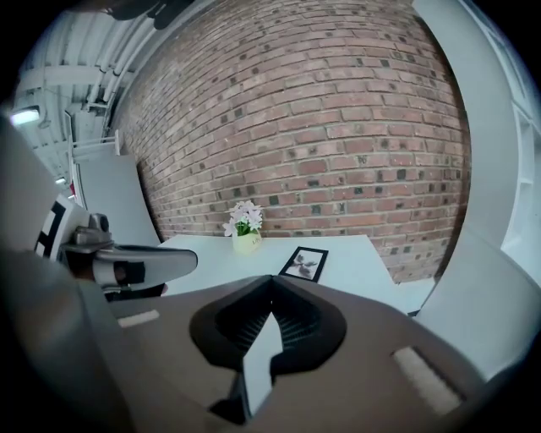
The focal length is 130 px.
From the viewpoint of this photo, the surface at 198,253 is 0.557 meters away.
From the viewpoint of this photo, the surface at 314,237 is 0.516 meters away.
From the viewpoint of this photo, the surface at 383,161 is 0.362 meters away.
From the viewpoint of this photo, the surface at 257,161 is 0.510 meters away.
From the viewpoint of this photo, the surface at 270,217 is 0.584 meters away.
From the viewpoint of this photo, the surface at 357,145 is 0.376 meters away.
